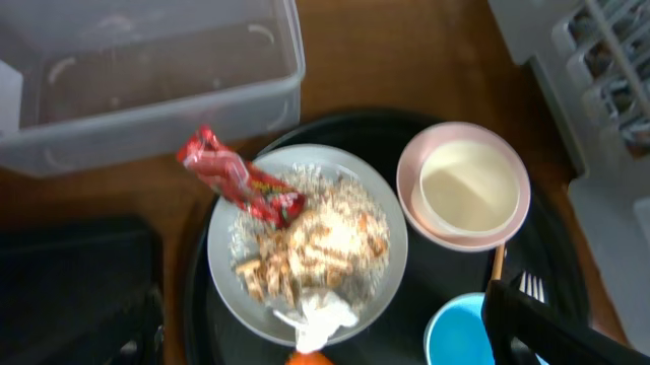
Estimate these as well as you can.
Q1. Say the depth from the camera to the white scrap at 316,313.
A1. 11.7 inches

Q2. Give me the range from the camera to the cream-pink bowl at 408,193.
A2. 11.8 inches

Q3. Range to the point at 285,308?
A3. 11.9 inches

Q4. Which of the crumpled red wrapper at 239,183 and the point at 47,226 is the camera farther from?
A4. The point at 47,226

